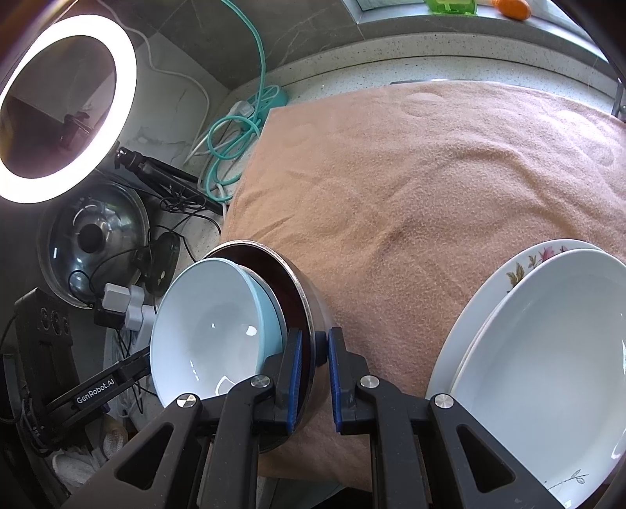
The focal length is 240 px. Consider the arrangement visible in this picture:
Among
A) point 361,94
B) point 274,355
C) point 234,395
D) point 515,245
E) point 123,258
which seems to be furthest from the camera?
point 123,258

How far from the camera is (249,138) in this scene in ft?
1.26

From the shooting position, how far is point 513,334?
95 mm

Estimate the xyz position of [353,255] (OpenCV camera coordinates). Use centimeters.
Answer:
(3.2, -1.4, 19.5)

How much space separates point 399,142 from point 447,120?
0.06 m

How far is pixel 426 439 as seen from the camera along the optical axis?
58mm

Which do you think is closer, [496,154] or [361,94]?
[496,154]

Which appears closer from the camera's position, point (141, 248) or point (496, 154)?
point (496, 154)

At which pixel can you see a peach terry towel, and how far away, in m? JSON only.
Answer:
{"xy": [430, 176], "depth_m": 0.176}

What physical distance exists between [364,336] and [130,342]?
1.551ft

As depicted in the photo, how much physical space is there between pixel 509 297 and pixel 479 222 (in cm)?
8.6

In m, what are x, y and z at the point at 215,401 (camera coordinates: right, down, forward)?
(-0.035, 0.045, 0.071)

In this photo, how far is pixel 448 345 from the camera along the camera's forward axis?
0.12m

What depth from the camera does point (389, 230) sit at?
0.597 ft

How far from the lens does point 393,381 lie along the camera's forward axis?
153mm

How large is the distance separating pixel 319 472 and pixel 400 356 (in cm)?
12.8

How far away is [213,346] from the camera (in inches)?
6.00

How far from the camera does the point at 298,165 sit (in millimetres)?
253
